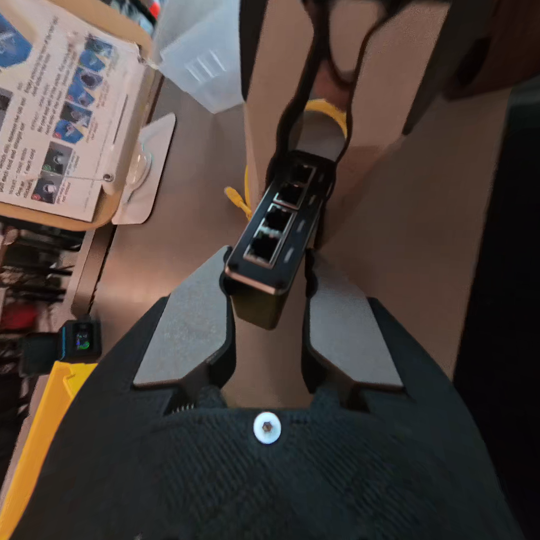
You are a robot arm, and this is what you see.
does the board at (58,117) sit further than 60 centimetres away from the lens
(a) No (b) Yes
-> (a) No
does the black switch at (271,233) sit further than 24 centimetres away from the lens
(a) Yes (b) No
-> (b) No
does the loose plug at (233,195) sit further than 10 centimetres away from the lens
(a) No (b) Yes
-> (b) Yes
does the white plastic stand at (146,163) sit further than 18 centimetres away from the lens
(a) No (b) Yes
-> (b) Yes
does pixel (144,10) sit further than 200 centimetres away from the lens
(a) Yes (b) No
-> (b) No
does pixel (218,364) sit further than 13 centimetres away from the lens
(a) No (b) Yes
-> (a) No
